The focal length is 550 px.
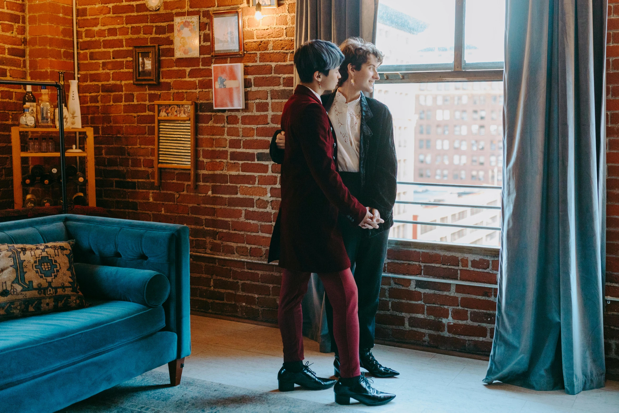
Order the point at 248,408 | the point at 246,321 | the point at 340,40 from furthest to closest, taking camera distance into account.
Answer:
the point at 246,321
the point at 340,40
the point at 248,408

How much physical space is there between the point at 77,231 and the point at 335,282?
1446 millimetres

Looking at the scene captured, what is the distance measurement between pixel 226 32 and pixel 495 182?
2.00 meters

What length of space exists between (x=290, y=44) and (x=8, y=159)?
2344 millimetres

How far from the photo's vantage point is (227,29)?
12.1ft

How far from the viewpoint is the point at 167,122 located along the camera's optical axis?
13.1ft

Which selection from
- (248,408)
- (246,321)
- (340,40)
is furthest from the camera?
(246,321)

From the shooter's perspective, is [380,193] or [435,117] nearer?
[380,193]

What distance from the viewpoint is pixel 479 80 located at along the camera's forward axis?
3094 millimetres

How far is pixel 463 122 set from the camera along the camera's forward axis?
321cm

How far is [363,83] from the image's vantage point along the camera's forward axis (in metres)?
2.69

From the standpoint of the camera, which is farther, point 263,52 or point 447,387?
point 263,52

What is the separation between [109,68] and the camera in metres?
4.20

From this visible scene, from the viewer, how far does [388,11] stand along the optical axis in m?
3.35

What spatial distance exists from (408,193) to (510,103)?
2.81 ft

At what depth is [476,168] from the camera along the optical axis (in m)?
3.21

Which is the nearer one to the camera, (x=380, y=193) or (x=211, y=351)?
(x=380, y=193)

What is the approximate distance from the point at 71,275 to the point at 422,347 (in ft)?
6.49

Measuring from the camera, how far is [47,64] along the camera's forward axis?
417 centimetres

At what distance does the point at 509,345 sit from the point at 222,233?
202 cm

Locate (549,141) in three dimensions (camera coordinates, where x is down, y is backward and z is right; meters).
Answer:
(-0.33, -2.74, 1.19)

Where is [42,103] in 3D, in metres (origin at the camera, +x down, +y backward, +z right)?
(-0.73, -3.91, -1.90)

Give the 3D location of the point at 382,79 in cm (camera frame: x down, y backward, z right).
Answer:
(-77, -333, 44)
